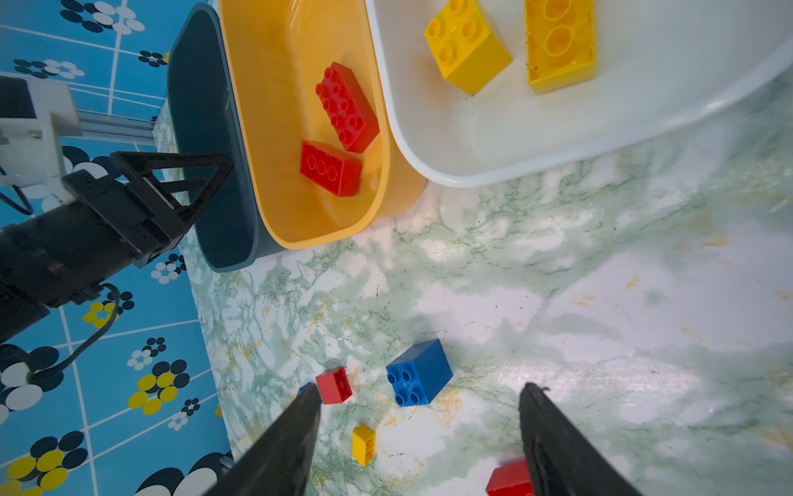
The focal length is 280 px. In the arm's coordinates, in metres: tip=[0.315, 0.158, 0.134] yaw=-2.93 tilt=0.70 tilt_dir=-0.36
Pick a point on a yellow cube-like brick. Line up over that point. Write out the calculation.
Yellow cube-like brick: pixel (464, 38)
Going straight down, the gripper lands at: (516, 300)
Gap right in the image: about -0.018 m
Gap up in the image: about 0.145 m
Image right, in the arm's axes = (cos(yaw), sin(yaw)) = (cos(-2.93), sin(-2.93)) = (-0.978, -0.210)
Image up, in the arm's axes = (-sin(yaw), cos(yaw)) = (0.210, -0.978)
Move = gap right * image right + gap up * image up = -0.018 * (-0.978, -0.210) + 0.145 * (0.210, -0.978) = (0.048, -0.138) m
New position = tip + move = (0.315, 0.158) + (0.048, -0.138) = (0.363, 0.020) m
Distance to move = sqrt(0.048^2 + (-0.138)^2) = 0.146 m
Lined up before moving (within 0.02 m)? 0.146 >= 0.02, so no
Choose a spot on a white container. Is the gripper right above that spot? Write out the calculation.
White container: pixel (687, 56)
Going straight down, the gripper lands at: (516, 300)
Gap right in the image: about 0.077 m
Gap up in the image: about 0.128 m
Image right, in the arm's axes = (cos(yaw), sin(yaw)) = (cos(-2.93), sin(-2.93)) = (-0.978, -0.210)
Image up, in the arm's axes = (-sin(yaw), cos(yaw)) = (0.210, -0.978)
Move = gap right * image right + gap up * image up = 0.077 * (-0.978, -0.210) + 0.128 * (0.210, -0.978) = (-0.048, -0.141) m
New position = tip + move = (0.315, 0.158) + (-0.048, -0.141) = (0.267, 0.017) m
Distance to move = sqrt((-0.048)^2 + (-0.141)^2) = 0.149 m
Lined up (within 0.02 m)? 0.149 >= 0.02, so no
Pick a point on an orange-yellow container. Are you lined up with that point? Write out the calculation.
Orange-yellow container: pixel (285, 38)
Going straight down, the gripper lands at: (516, 300)
Gap right in the image: about -0.233 m
Gap up in the image: about 0.224 m
Image right, in the arm's axes = (cos(yaw), sin(yaw)) = (cos(-2.93), sin(-2.93)) = (-0.978, -0.210)
Image up, in the arm's axes = (-sin(yaw), cos(yaw)) = (0.210, -0.978)
Move = gap right * image right + gap up * image up = -0.233 * (-0.978, -0.210) + 0.224 * (0.210, -0.978) = (0.275, -0.170) m
New position = tip + move = (0.315, 0.158) + (0.275, -0.170) = (0.590, -0.012) m
Distance to move = sqrt(0.275^2 + (-0.170)^2) = 0.323 m
Lined up (within 0.02 m)? 0.323 >= 0.02, so no
